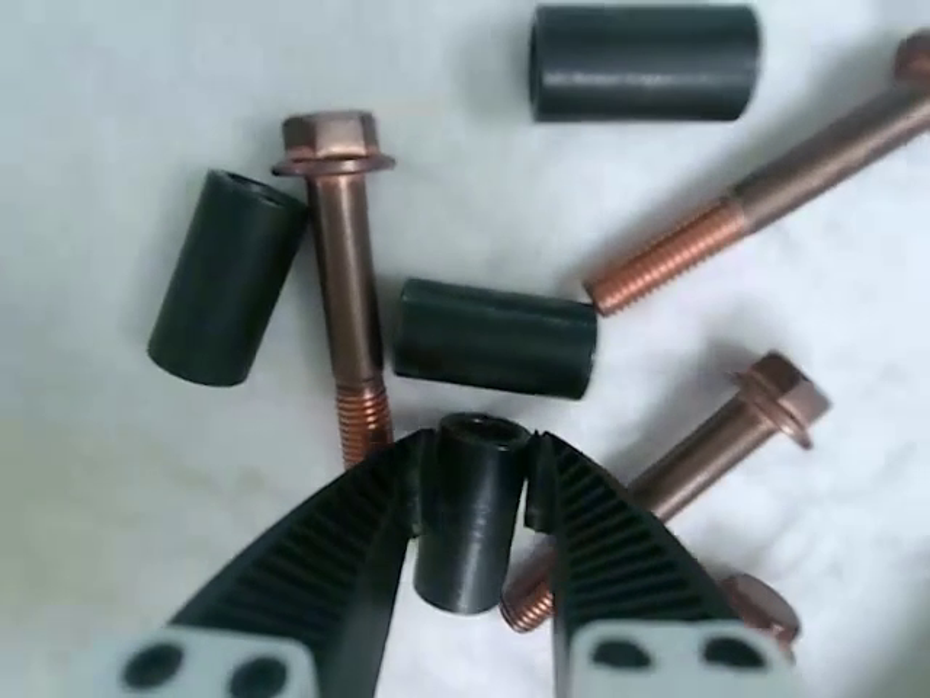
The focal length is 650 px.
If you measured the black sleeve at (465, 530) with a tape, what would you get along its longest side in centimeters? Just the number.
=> 3.6
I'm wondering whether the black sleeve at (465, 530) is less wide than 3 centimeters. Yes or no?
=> yes
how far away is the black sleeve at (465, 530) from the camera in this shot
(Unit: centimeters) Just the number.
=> 11.4
